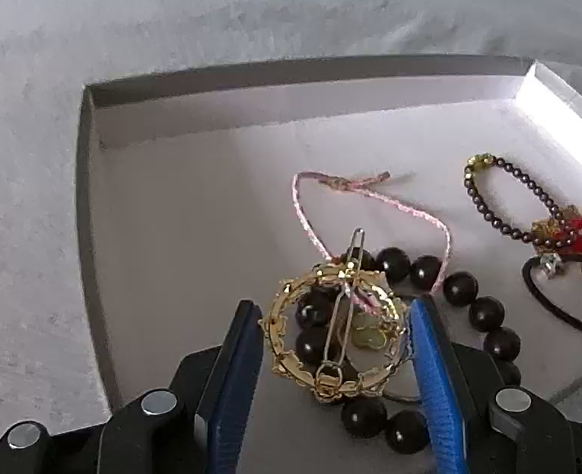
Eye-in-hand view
Give me the range from the camera to the point at x=220, y=0. (Unit: centimetres) Digits only.
36.0
Based on this photo, what's the distance between the point at x=227, y=81 and the point at x=220, y=0? (Unit: centimetres) Digits only.
19.0
Please report the distance between the lens and the point at x=146, y=78. (Unit: centimetres) Digits only.
20.2
quick check: the point at x=567, y=335 or the point at x=227, y=81 closer to cam?
point at x=567, y=335
The point at x=49, y=398 is it farther from camera than the point at x=236, y=76? (Y/N)
N
What's the camera's distance to the point at x=217, y=467? (Unit: centimetres) Digits only.
7.5
Distance of the point at x=567, y=335 relative to the point at x=217, y=467? (Unit: centimetres) Digits only.
17.0
